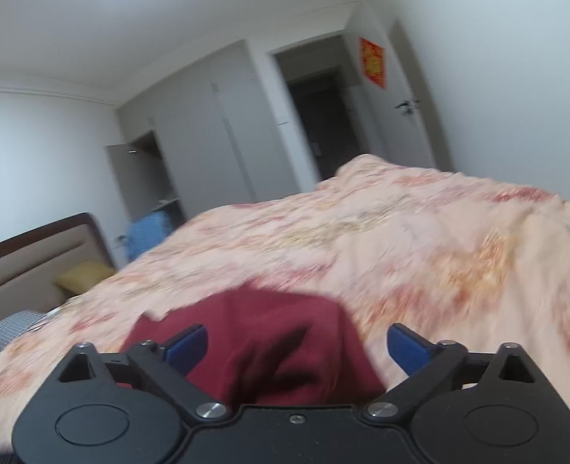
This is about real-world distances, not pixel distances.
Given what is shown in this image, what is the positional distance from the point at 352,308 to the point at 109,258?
2.374 meters

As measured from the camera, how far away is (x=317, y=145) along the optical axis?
4.388 metres

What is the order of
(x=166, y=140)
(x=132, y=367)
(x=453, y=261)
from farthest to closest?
(x=166, y=140) > (x=453, y=261) > (x=132, y=367)

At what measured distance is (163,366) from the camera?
0.073m

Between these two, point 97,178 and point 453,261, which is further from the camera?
point 97,178

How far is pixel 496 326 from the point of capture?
188mm

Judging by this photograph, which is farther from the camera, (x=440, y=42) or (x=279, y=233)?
(x=440, y=42)

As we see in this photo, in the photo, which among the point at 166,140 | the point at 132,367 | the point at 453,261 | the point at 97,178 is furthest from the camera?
the point at 166,140

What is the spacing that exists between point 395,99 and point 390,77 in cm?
20.2

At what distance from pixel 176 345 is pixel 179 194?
3331 mm

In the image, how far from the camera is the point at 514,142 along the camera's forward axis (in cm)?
134.4

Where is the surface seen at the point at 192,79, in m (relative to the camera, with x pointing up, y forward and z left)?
(1.735, 2.875, 1.058)

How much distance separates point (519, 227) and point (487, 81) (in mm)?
1763

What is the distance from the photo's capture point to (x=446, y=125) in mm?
2149

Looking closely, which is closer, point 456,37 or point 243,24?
point 456,37

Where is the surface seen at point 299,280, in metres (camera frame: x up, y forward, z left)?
(-0.072, 0.431, -0.022)

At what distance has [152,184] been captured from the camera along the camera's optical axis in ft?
11.364

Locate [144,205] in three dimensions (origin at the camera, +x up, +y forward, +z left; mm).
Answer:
(346, 3225, 1682)

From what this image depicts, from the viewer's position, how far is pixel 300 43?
106.18 inches

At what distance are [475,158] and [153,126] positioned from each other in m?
3.293

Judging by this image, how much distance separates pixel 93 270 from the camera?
1717 millimetres

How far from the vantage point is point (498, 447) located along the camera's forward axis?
0.107 feet

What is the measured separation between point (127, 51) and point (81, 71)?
0.537m
